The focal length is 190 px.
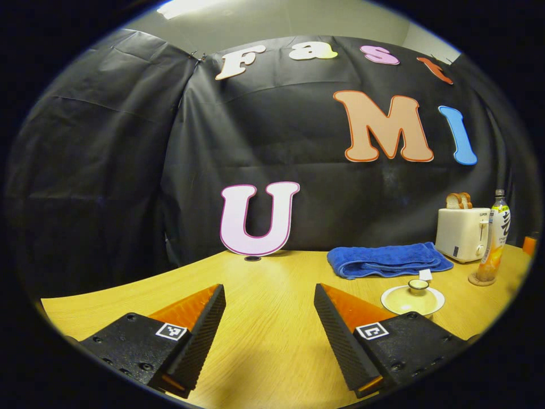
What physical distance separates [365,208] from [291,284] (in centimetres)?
43.4

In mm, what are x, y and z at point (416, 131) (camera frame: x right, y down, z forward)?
(558, -327, 489)

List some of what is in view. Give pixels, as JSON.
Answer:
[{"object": "bottle", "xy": [494, 238]}, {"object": "teacup", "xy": [414, 296]}]

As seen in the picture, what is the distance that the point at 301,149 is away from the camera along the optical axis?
666 millimetres

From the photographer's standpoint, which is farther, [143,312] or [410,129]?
[410,129]

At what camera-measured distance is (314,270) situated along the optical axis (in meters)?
0.469

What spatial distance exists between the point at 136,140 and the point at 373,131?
956 millimetres

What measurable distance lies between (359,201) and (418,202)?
25.3cm

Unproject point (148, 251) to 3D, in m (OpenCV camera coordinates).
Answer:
(-0.551, 0.232, 0.650)

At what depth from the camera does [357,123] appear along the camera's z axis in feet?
1.775

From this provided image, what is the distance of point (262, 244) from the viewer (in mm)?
642

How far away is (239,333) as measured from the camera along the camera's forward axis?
0.624 feet

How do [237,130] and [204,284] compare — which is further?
[237,130]

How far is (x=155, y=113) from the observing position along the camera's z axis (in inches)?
25.39

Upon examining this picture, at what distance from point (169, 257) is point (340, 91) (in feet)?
3.597

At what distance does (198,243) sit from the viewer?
73.2cm

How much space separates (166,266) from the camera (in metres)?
0.727

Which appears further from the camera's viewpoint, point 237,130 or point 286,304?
point 237,130
